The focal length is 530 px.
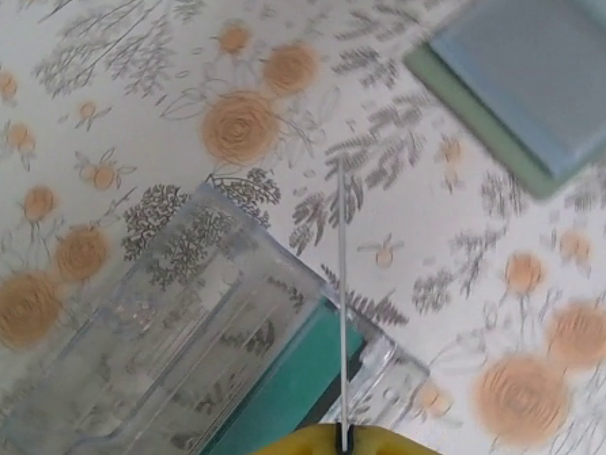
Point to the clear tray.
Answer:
(152, 341)

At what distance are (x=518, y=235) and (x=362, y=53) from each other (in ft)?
0.414

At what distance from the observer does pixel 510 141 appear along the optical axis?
0.256 metres

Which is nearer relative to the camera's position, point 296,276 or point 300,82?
point 296,276

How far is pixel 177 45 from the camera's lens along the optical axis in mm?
307

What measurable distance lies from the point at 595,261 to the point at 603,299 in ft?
0.059

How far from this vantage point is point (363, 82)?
282 millimetres

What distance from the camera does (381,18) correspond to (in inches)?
11.44

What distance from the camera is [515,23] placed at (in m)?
0.268

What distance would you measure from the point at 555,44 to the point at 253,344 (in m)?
0.210

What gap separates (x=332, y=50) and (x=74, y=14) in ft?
0.513

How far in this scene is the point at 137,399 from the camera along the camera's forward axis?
25.7cm

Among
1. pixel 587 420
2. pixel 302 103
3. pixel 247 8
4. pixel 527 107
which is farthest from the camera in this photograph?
pixel 247 8

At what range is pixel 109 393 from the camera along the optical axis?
0.854 ft

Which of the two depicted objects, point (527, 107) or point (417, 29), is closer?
point (527, 107)

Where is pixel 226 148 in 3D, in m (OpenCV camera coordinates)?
(-0.040, -0.041, 0.285)

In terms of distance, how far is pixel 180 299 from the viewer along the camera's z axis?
267 millimetres

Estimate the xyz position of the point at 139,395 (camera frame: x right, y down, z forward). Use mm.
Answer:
(-80, 82, 258)
